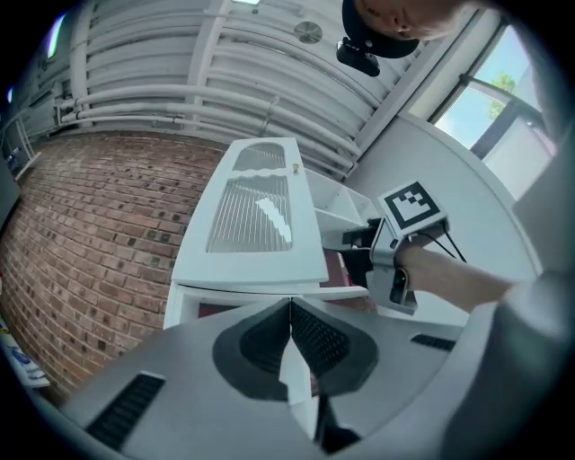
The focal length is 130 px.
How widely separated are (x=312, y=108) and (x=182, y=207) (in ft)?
5.039

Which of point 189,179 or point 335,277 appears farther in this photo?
point 189,179

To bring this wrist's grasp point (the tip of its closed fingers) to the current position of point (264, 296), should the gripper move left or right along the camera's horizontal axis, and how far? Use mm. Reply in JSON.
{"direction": "left", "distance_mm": 58}

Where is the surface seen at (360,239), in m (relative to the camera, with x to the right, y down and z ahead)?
(0.105, 0.013, 0.181)

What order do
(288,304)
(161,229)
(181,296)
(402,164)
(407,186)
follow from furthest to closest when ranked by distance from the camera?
(402,164) → (161,229) → (181,296) → (407,186) → (288,304)

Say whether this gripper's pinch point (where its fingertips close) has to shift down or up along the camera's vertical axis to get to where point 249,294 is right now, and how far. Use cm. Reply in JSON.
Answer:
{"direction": "down", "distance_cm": 8.3}

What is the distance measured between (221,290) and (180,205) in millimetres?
633

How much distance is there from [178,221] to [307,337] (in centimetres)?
75.1

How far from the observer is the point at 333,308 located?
0.084 m

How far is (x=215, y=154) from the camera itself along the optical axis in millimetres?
971

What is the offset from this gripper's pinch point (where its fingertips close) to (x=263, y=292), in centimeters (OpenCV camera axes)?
(-6.0, 8.3, 16.9)

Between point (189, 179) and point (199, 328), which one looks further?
point (189, 179)

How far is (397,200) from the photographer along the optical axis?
0.459ft

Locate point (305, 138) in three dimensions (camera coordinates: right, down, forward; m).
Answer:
(0.168, -0.845, 1.110)

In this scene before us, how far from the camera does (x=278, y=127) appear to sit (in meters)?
1.024

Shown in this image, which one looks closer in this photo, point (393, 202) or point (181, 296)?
point (393, 202)

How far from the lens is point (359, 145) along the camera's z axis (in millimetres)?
1315

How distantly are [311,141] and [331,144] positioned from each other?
0.462 metres

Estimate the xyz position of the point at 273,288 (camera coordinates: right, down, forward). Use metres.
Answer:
(-0.032, 0.133, 0.291)

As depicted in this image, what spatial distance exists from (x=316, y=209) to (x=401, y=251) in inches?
16.67

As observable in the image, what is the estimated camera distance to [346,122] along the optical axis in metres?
1.252

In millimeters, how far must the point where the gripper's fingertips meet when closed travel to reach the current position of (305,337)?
37

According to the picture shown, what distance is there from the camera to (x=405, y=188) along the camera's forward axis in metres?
0.136

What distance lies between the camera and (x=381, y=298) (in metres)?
0.139

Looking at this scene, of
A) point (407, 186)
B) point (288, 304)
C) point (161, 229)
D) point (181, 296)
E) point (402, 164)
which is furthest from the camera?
point (402, 164)

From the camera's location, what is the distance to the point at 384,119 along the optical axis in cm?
101.3

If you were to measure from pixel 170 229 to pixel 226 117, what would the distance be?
1.023 meters
